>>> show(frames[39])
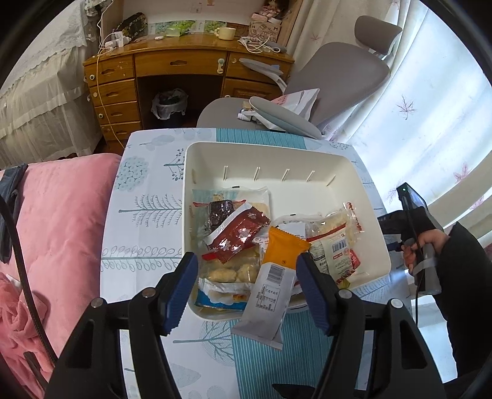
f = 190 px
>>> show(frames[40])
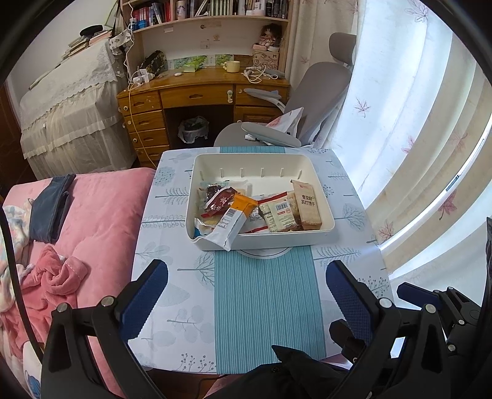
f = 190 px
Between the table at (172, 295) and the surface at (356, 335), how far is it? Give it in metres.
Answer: 0.380 m
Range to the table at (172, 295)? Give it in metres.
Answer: 0.355 m
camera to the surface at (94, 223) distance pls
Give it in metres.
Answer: 0.579 m
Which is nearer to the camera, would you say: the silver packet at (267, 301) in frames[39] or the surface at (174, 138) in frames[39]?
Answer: the silver packet at (267, 301) in frames[39]
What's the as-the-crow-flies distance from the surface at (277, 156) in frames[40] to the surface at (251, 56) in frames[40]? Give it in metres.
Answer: 1.302 m
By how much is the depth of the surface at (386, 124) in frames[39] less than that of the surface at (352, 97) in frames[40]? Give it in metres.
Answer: 0.079 m
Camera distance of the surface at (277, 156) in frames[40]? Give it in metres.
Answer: 0.507 m
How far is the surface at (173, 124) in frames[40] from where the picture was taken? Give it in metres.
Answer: 1.312 m
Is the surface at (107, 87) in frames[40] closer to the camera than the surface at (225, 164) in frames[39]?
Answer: nope
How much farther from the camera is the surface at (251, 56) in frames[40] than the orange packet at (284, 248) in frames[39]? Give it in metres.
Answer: 0.986 m
